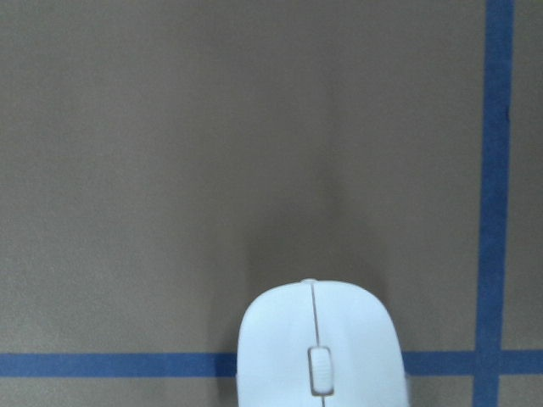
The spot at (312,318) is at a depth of 0.134 m.
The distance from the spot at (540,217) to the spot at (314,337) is 0.099 m.
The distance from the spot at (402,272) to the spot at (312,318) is 0.044 m.
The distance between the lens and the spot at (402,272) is 0.154 m.
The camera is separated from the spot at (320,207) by 0.153 m.
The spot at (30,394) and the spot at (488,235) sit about 0.197 m from each other.
